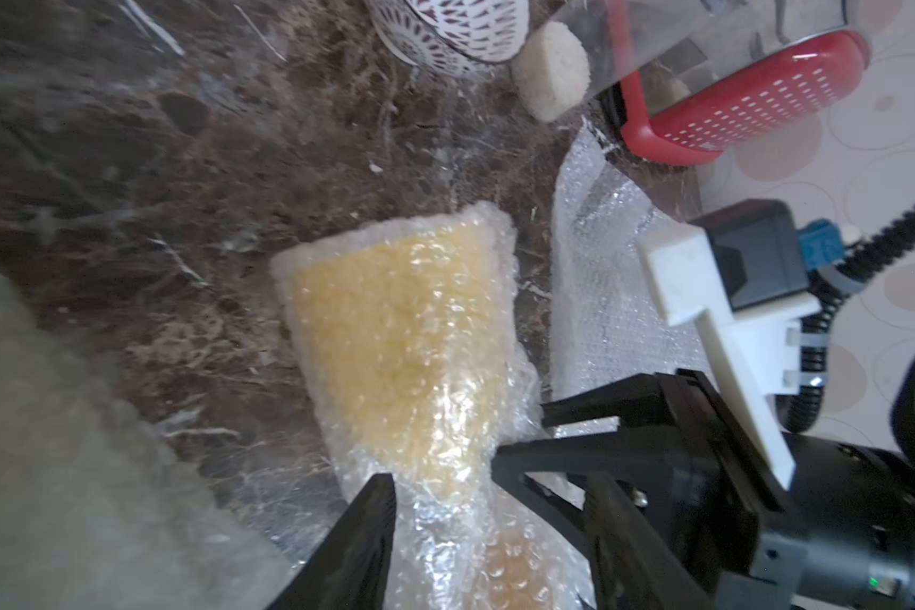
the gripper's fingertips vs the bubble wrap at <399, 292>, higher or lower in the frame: Lower.
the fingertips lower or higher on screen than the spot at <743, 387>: Lower.
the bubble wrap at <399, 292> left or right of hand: Left.
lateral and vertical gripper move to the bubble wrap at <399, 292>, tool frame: Left by 1.4 in and up by 0.9 in.
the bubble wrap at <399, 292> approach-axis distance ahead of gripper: 2.5 in.
